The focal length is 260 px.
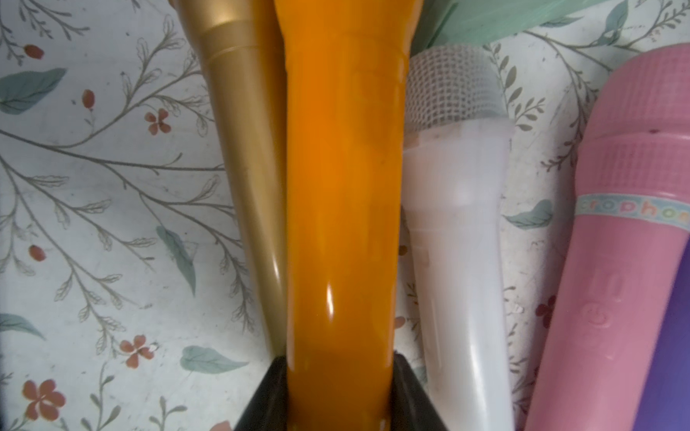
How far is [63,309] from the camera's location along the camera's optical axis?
116mm

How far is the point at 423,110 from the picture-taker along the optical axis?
96 millimetres

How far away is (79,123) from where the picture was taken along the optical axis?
11.9 cm

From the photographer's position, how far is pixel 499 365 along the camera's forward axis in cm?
10.8

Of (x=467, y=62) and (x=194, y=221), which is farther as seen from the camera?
(x=194, y=221)

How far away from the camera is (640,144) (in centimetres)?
11.2

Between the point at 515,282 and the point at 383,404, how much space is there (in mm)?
105

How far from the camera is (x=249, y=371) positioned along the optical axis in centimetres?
12.5

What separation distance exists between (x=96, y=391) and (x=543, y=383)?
0.713ft

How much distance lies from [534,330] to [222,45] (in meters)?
0.190

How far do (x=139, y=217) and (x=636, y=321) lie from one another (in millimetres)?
225

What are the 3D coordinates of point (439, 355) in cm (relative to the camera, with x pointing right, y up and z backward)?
(4.0, -5.7, -11.2)

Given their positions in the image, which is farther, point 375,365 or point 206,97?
point 206,97

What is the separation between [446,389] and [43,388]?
186mm

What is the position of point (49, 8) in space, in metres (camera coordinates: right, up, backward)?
(-0.140, 0.092, -0.118)

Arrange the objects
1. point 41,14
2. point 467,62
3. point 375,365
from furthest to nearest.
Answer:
point 41,14 → point 467,62 → point 375,365

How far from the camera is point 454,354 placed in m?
0.108

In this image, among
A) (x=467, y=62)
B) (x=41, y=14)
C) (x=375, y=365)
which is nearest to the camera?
(x=375, y=365)

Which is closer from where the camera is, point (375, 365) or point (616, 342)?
point (375, 365)

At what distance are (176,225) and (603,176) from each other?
0.199 m

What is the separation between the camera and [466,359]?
107mm

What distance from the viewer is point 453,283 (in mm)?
105

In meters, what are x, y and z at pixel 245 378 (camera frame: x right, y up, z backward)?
(-0.050, -0.076, -0.125)
